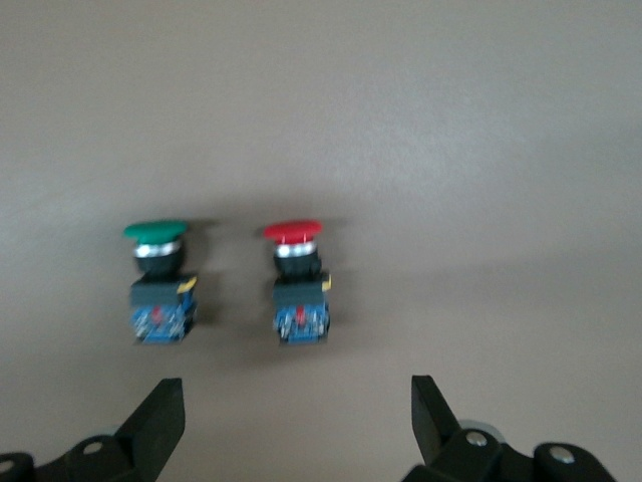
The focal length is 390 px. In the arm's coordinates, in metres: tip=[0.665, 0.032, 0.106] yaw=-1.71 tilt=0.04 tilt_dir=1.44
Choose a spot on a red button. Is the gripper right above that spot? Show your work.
Red button: at (298, 287)
Spot straight below the gripper: (310, 317)
Error right in the picture: about -0.008 m
Error up in the picture: about 0.019 m
Picture right, in the arm's axes = (cos(yaw), sin(yaw)) = (cos(-1.71), sin(-1.71)) = (-0.139, -0.990)
Picture up, in the arm's axes = (-sin(yaw), cos(yaw)) = (0.990, -0.139)
Move = error right * picture right + error up * picture up = -0.008 * (-0.139, -0.990) + 0.019 * (0.990, -0.139) = (0.020, 0.005) m
Goal = tip + move = (0.665, 0.032) + (0.020, 0.005) = (0.685, 0.037) m
Distance to move = sqrt(0.020^2 + 0.005^2) = 0.021 m
Lined up (within 0.02 m)? 0.021 >= 0.02, so no
